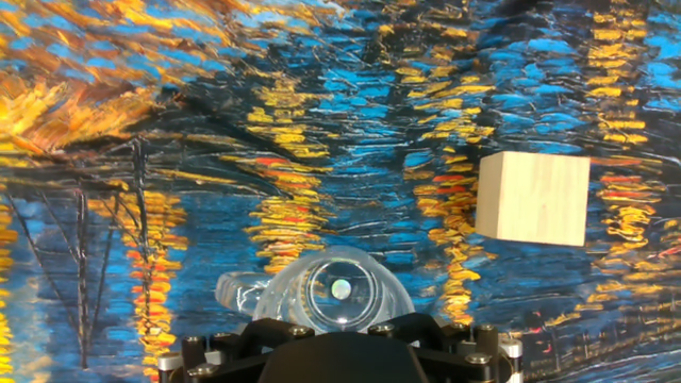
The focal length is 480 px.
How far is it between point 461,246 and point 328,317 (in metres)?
0.122

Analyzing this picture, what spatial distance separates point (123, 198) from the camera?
0.391 meters

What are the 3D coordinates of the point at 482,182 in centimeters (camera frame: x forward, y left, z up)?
(37.9, -10.9, 1.3)

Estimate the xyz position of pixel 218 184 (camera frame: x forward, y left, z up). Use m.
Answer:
(0.391, 0.103, 0.011)

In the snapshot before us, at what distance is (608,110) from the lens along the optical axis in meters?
0.388

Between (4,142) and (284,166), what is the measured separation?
0.231m

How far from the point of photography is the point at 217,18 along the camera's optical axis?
39.1 centimetres

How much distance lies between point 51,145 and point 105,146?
4.4cm

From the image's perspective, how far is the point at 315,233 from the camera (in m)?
0.391

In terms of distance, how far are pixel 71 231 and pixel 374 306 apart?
254 mm

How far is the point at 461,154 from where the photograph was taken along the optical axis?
38.6cm

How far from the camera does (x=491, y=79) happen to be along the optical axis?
15.25 inches

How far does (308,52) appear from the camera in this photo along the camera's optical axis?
0.391m

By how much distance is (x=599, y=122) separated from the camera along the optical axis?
388 mm

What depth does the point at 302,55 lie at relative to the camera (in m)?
0.391

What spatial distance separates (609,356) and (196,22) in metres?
0.429

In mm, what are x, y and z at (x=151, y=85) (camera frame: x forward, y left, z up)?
(392, 157, 92)

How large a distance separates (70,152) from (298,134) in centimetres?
18.5
